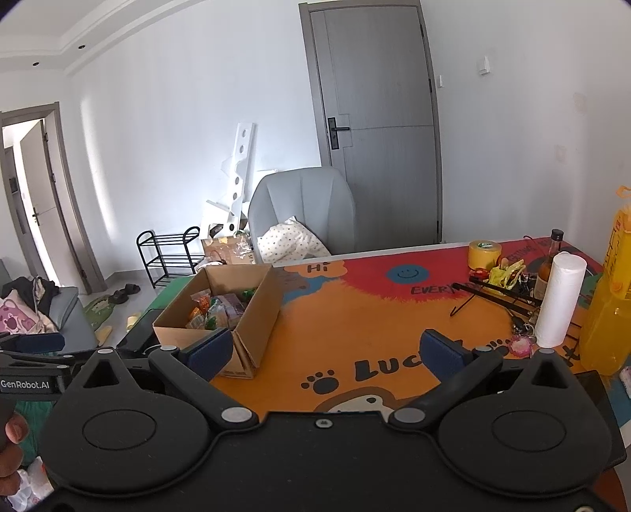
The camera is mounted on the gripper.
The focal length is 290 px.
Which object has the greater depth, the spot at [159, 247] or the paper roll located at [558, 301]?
the spot at [159, 247]

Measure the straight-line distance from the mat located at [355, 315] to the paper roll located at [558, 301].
355 mm

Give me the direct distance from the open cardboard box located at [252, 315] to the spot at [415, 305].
300 mm

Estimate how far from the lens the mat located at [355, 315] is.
536 mm

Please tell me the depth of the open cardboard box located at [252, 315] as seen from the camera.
427 mm

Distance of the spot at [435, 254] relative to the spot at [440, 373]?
648 mm

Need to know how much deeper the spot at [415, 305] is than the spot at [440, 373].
427 mm

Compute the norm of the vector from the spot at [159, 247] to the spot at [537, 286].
2745 mm

